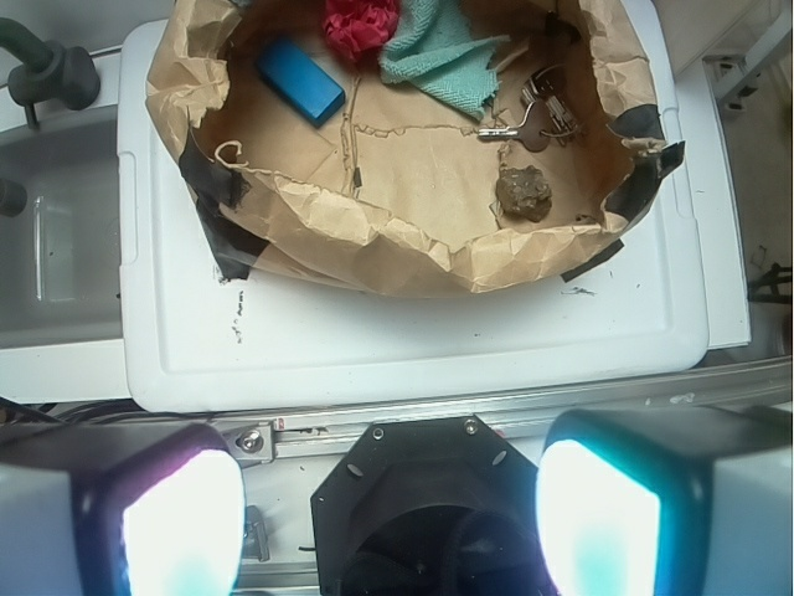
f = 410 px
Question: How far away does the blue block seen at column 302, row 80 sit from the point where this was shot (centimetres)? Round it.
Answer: 28 centimetres

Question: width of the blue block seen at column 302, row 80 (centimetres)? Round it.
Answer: 3 centimetres

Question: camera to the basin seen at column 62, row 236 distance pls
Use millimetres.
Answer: 305 millimetres

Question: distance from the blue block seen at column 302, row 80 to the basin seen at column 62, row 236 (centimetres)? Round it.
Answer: 22 centimetres

